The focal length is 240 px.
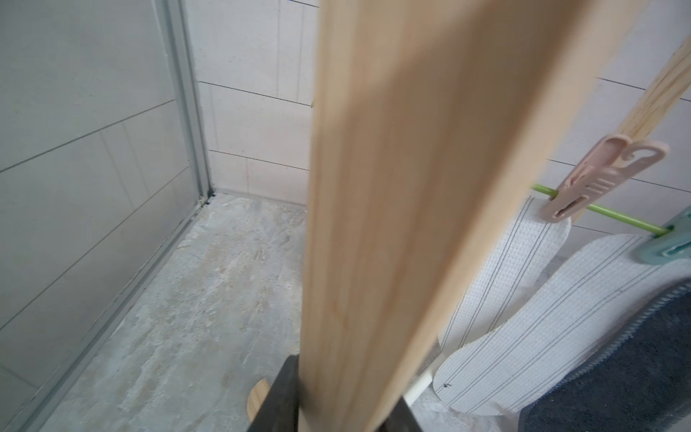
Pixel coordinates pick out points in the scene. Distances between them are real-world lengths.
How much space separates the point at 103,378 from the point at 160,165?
0.890ft

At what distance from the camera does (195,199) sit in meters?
0.475

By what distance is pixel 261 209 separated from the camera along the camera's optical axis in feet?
1.655

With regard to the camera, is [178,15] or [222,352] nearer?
[222,352]

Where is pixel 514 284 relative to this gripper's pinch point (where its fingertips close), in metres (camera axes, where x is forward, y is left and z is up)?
(0.120, -0.160, 0.002)

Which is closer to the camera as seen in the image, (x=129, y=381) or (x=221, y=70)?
(x=129, y=381)

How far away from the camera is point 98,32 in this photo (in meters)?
0.260

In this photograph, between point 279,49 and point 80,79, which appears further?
point 279,49

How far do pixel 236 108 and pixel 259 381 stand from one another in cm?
43.1

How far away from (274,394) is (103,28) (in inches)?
15.52

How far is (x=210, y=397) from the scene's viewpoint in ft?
0.863

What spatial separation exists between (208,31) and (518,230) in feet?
1.661

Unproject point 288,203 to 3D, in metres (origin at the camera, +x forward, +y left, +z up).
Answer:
(0.534, 0.104, 0.046)

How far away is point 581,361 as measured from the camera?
20.6 cm

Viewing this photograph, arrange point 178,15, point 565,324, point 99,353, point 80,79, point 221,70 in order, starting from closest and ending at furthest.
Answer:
point 565,324, point 80,79, point 99,353, point 178,15, point 221,70

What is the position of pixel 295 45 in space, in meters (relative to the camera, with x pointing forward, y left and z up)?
(0.398, 0.066, 0.279)

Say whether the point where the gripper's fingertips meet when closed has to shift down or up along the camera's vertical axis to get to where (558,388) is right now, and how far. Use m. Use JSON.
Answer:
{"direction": "down", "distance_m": 0.091}

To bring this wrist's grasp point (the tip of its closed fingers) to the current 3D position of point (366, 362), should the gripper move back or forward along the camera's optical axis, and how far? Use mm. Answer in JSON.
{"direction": "back", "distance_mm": 44}

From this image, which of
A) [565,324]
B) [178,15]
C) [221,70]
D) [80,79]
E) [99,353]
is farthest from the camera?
[221,70]

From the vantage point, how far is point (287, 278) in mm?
391

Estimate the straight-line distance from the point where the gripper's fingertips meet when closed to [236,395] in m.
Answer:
0.240

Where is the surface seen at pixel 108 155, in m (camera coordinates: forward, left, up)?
(0.299, 0.281, 0.083)

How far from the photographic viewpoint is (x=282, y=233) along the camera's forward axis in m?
0.464

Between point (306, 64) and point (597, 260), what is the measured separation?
1.440ft

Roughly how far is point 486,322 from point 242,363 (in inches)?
10.76

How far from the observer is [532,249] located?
0.662ft

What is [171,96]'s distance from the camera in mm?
370
